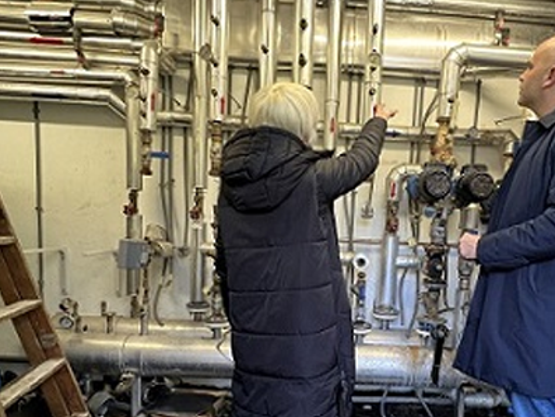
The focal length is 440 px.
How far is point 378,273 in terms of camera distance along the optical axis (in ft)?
8.14

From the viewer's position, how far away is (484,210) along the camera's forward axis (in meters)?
2.05

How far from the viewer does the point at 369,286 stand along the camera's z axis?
8.42 feet

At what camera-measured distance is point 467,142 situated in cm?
242

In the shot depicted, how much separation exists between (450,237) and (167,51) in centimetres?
186

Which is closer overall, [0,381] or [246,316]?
[246,316]

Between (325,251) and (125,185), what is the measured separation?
175cm

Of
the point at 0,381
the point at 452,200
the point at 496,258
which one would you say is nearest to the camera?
the point at 496,258

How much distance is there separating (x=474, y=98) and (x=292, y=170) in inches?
69.6

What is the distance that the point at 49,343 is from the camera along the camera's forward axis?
1959 millimetres

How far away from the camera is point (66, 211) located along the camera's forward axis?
2.76m

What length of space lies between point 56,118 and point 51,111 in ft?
0.16

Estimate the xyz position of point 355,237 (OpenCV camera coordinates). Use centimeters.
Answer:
(48, 17, 258)

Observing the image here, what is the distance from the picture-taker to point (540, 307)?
117 cm

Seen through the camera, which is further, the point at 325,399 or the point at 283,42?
the point at 283,42

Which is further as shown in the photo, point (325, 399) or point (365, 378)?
point (365, 378)

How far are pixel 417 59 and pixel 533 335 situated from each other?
1609 millimetres

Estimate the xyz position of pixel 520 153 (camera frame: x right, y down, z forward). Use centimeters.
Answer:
(79, -18, 130)

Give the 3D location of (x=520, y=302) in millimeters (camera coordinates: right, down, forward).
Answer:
(717, 277, 1203)

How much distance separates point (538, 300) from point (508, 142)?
1325 mm

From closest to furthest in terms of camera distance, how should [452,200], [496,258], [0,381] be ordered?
1. [496,258]
2. [452,200]
3. [0,381]

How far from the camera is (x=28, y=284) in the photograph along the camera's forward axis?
1.96 metres

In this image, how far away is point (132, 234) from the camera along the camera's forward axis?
2.45 metres
